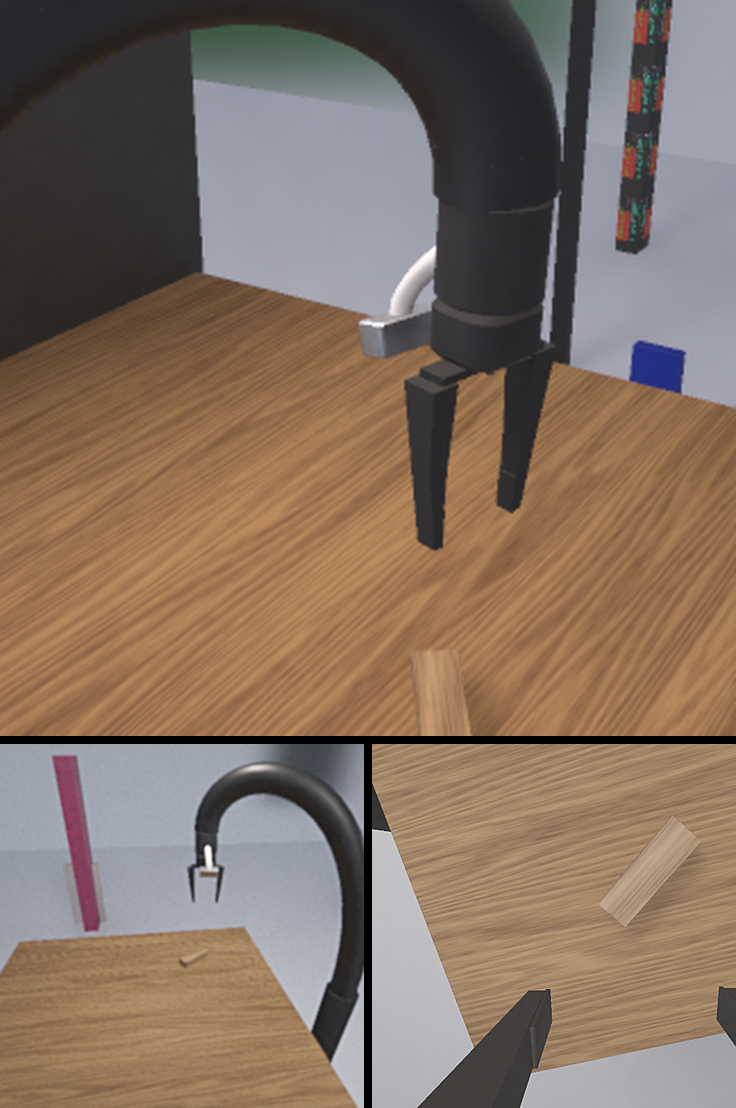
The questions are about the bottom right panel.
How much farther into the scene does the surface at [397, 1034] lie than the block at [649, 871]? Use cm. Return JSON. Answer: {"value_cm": 116.7}
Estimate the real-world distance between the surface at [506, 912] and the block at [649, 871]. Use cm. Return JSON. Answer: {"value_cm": 15.8}
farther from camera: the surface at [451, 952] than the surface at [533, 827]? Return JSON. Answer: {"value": true}
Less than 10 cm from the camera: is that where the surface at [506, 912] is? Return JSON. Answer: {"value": false}
